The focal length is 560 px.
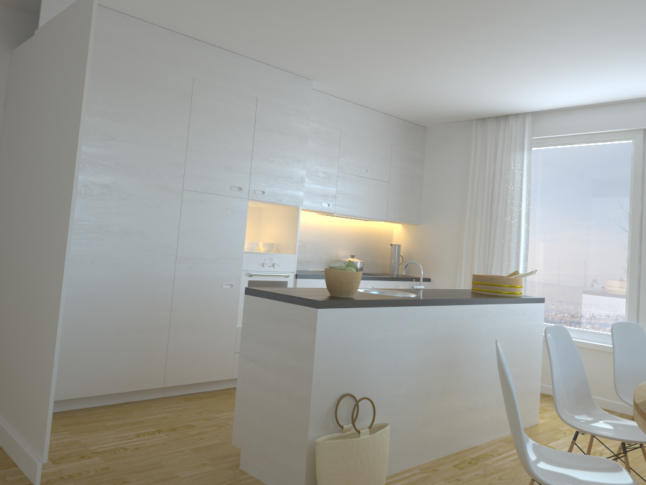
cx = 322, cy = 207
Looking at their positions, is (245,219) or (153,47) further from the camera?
(245,219)

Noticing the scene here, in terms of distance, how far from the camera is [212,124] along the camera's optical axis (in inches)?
171

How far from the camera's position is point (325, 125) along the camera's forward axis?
5.47m

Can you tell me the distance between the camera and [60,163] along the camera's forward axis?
2.87m

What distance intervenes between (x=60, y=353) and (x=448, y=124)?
458 cm

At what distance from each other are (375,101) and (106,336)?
3.34 m

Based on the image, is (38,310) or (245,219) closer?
(38,310)

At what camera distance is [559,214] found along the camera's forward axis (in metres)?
5.43

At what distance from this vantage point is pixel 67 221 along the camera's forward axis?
2.71 meters

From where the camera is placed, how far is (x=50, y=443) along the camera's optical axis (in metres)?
3.12

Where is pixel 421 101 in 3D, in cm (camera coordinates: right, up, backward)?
(97, 104, -550)

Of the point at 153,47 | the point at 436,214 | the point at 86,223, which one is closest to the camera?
the point at 86,223

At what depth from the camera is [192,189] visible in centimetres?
423

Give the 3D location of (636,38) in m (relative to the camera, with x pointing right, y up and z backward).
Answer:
(2.02, 1.09, -3.60)

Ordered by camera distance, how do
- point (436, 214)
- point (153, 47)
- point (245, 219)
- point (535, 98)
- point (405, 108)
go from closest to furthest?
point (153, 47)
point (245, 219)
point (535, 98)
point (405, 108)
point (436, 214)

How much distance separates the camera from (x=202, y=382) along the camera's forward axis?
4.40m

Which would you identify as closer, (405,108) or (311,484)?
(311,484)

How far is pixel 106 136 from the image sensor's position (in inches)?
149

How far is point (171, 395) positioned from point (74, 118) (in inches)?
92.4

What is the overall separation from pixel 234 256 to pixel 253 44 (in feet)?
5.45

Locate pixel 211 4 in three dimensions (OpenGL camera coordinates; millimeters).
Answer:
(-722, 1305, -3601)

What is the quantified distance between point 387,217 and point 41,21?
3813mm

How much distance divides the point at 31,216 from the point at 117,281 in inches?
34.0
